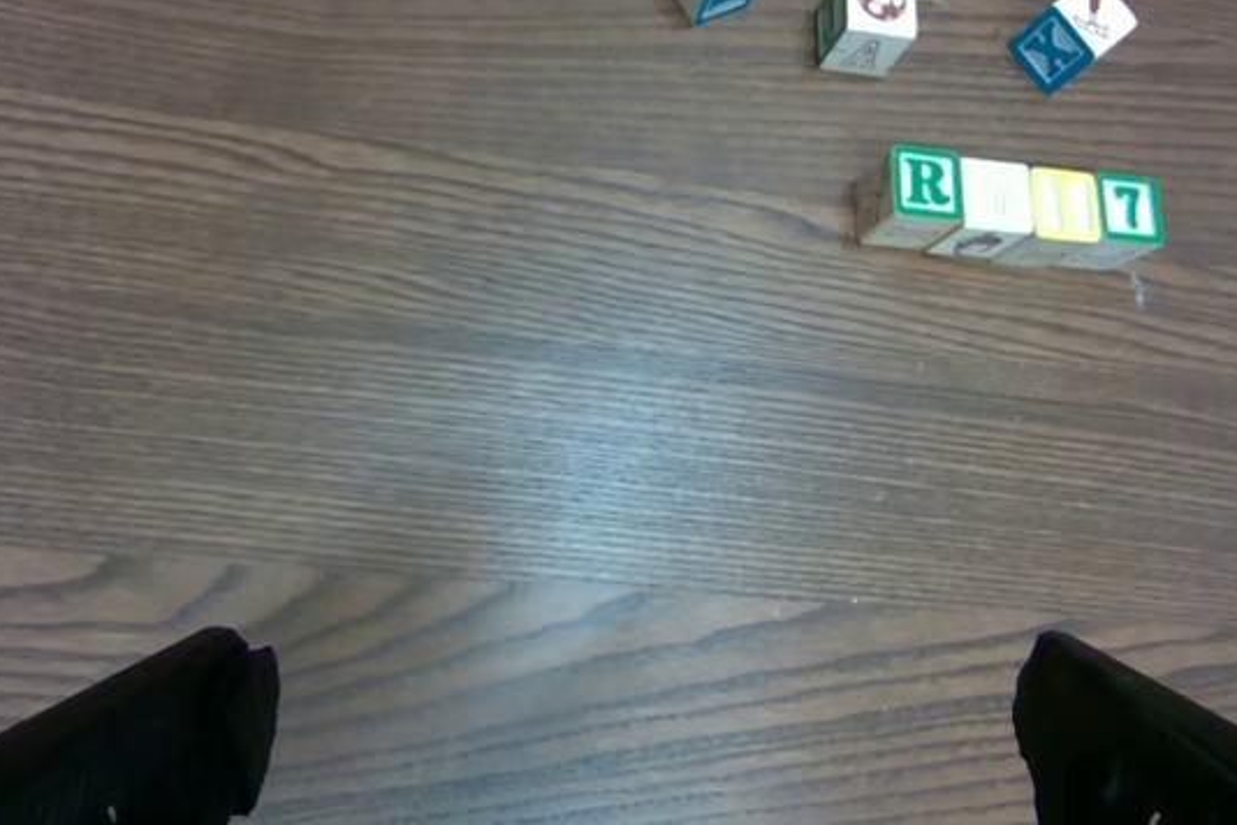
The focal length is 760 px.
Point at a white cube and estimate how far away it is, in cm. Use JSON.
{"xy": [881, 26], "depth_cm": 30.2}
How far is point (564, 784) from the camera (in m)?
0.262
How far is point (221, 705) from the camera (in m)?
0.089
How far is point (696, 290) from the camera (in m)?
0.300
